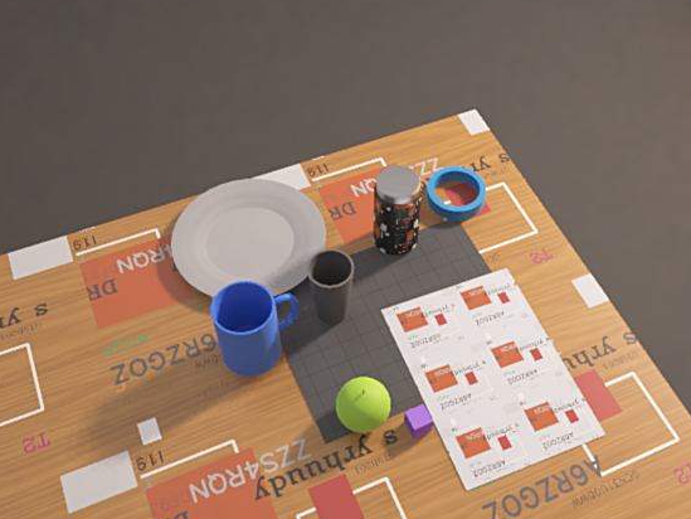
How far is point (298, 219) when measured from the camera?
1385 millimetres

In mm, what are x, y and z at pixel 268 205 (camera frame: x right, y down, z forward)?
(-123, -86, 1406)

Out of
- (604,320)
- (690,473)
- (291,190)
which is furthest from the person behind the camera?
(291,190)

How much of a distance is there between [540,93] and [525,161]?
317mm

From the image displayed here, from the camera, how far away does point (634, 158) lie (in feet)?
8.820

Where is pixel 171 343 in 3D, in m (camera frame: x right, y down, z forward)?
(-0.249, 0.120, 1.271)

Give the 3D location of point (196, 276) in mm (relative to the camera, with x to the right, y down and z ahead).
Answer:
(-222, 25, 1320)

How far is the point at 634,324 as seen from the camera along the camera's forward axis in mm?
2336

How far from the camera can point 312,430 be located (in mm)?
1188

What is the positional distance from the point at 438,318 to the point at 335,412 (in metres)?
0.213

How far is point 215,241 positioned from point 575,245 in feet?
4.669

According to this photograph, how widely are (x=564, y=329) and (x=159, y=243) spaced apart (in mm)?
635

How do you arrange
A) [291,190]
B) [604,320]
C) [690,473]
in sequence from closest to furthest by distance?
[690,473] < [604,320] < [291,190]

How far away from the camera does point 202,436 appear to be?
118.6 cm

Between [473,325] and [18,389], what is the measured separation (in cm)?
64.6

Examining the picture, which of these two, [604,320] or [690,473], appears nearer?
[690,473]

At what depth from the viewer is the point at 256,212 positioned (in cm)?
140.2

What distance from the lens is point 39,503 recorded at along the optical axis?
1.139 metres

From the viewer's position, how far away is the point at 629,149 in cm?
271.1

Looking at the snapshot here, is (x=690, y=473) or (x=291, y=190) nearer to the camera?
(x=690, y=473)

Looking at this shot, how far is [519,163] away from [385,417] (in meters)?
1.683

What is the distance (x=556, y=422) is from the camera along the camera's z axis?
1.184 meters
